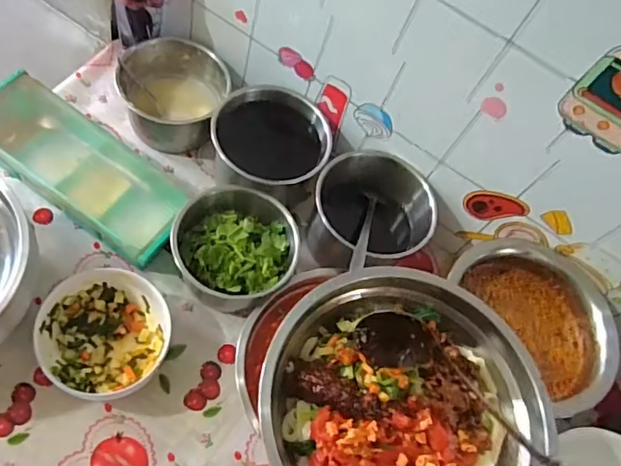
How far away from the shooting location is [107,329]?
24.06 inches

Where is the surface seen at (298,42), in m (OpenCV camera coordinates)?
(-0.019, -0.240, 0.695)

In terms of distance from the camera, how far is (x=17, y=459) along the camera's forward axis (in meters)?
0.542

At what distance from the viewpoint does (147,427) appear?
0.592 meters

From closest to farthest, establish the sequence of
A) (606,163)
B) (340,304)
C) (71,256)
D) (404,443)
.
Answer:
(404,443), (340,304), (606,163), (71,256)

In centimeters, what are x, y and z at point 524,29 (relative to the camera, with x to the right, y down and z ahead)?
(19.9, -19.1, 53.9)

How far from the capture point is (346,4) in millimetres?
624

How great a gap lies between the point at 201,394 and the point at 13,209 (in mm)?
299

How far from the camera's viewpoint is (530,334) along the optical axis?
0.692 meters

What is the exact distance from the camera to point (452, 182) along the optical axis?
733 millimetres

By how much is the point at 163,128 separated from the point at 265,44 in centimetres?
18.6

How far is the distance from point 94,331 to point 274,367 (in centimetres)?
29.9

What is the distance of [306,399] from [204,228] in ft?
0.978

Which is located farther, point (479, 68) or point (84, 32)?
point (84, 32)

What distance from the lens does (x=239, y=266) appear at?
651mm

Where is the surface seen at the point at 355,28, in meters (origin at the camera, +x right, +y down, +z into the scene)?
(0.048, -0.234, 0.640)

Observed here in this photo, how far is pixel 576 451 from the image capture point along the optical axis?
0.552 metres

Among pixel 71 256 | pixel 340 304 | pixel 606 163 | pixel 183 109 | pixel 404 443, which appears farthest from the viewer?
pixel 183 109

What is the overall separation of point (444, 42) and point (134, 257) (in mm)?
421

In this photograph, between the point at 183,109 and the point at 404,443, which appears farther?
the point at 183,109

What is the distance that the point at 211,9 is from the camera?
2.405 ft

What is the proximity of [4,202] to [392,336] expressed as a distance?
42.7 cm

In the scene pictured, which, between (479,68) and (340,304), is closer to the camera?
(340,304)
